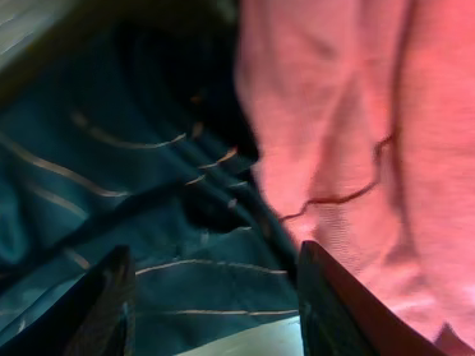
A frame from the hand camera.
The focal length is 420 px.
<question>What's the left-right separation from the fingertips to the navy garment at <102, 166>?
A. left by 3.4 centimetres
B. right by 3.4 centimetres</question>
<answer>A</answer>
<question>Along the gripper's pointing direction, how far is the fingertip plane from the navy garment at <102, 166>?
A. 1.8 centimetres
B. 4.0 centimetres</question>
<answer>B</answer>
